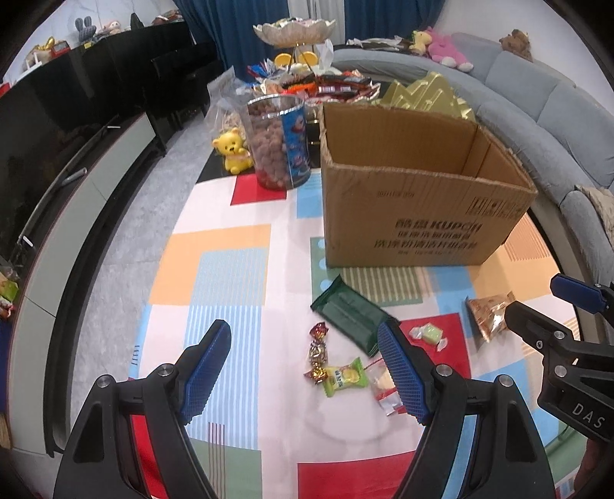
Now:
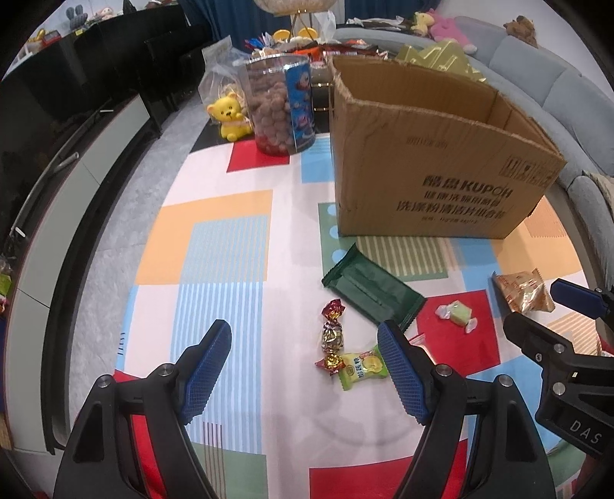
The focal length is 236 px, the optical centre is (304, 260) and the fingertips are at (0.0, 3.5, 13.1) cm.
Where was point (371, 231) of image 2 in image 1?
[355, 263]
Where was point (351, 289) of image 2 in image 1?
[335, 314]
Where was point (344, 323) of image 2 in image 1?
[328, 342]
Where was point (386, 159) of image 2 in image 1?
[361, 209]
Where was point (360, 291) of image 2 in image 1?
[343, 315]
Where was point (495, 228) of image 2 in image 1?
[471, 256]
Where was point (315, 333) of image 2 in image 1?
[304, 349]
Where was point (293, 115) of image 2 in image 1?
[289, 155]
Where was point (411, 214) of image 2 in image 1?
[388, 250]
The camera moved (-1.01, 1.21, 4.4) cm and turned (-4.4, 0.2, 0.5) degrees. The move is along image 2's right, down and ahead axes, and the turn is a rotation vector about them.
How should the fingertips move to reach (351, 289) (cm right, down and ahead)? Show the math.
In image 1: (335, 314)
Lens distortion: small
With the camera's turn undone = (335, 314) rotated by (4.4, -0.2, -0.5) degrees = (334, 295)
Parallax in x = 334 - 351 = -17 px
Pixels from centre = 334 - 304 = 30 px
Depth = (focal length * move right - pixels from centre * move ahead) / parallax = (236 * (-1.01) - 30 * 4.4) / (-17) = (-238.36 - 132) / (-17) = -370.36 / (-17) = 21.8 cm
Right of the camera = (x - centre x) * depth / focal length = (351 - 304) * 21.8 / 236 = 4.3 cm
Down from the camera = (y - centre y) * depth / focal length = (289 - 260) * 21.8 / 236 = 2.7 cm
Offset = (right, down, depth) - fingertips = (4.3, 2.7, 21.8) - (0.0, 3.5, 13.1) = (4.3, -0.8, 8.7) cm
Would the fingertips close on that exact spot? no
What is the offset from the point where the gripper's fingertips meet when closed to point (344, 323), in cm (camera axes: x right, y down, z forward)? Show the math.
In image 1: (328, 342)
Lens distortion: small
With the camera's turn undone = (328, 342) rotated by (4.4, -0.2, -0.5) degrees = (327, 322)
Parallax in x = 327 - 344 = -17 px
Pixels from centre = 327 - 304 = 23 px
Depth = (focal length * move right - pixels from centre * move ahead) / parallax = (236 * (-1.01) - 23 * 4.4) / (-17) = (-238.36 - 101.2) / (-17) = -339.56 / (-17) = 20.0 cm
Right of the camera ≈ 3.5 cm
Down from the camera ≈ 5.5 cm
Offset = (right, down, depth) - fingertips = (3.5, 5.5, 20.0) - (0.0, 3.5, 13.1) = (3.5, 2.0, 6.9) cm
Would the fingertips close on that exact spot? no
